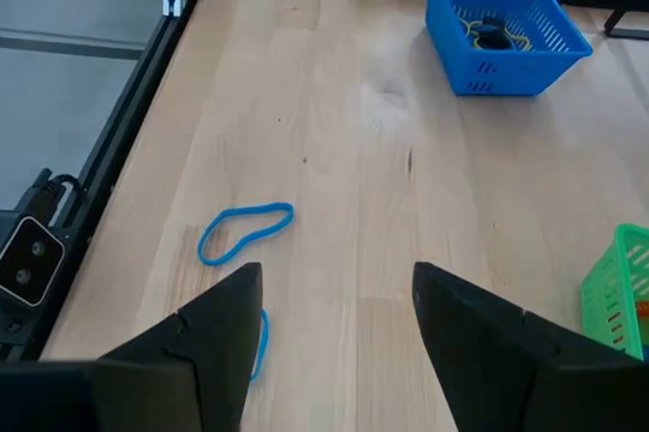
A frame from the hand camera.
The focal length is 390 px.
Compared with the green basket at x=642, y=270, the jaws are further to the left in the image.
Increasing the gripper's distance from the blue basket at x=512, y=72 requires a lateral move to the left.
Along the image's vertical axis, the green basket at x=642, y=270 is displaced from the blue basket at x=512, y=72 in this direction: down.
